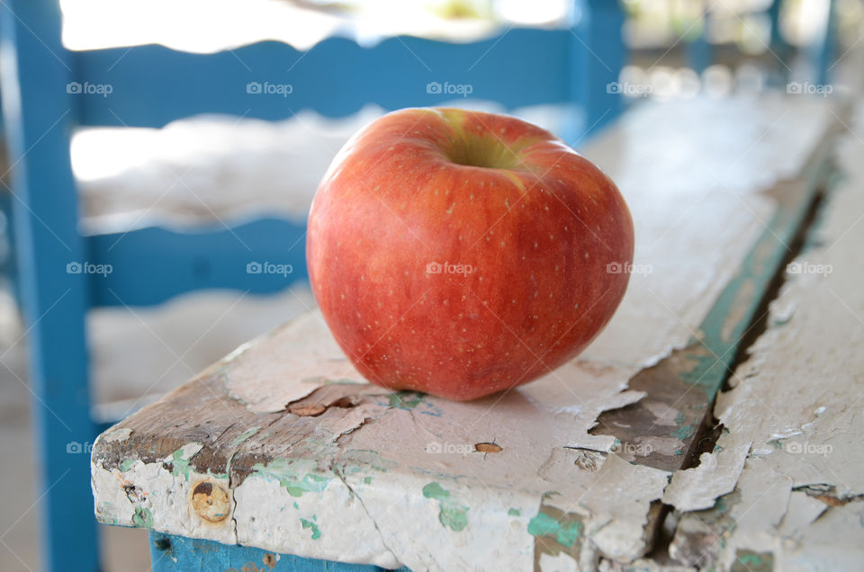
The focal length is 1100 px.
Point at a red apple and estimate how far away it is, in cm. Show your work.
Location: (463, 251)
Edge pixels: (307, 245), (631, 256)
Size in the image = √((631 − 307)² + (256 − 245)²) = 324 px
True size ≈ 7.9 cm
Depth = focal length × true size / size in the image = 1100 × 7.9 / 324 = 26.8 cm
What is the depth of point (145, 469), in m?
0.254
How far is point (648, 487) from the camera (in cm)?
23.6
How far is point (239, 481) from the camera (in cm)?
24.8
